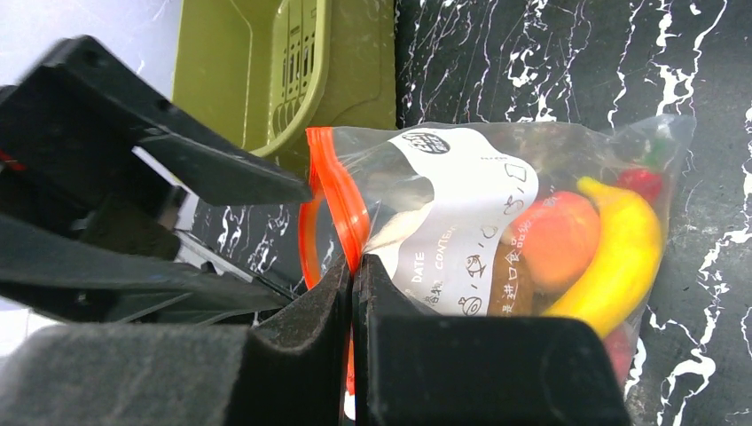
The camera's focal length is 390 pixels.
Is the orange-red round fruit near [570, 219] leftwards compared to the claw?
Nope
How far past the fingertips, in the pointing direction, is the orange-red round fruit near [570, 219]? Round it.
Roughly 3 inches ahead of the tips.
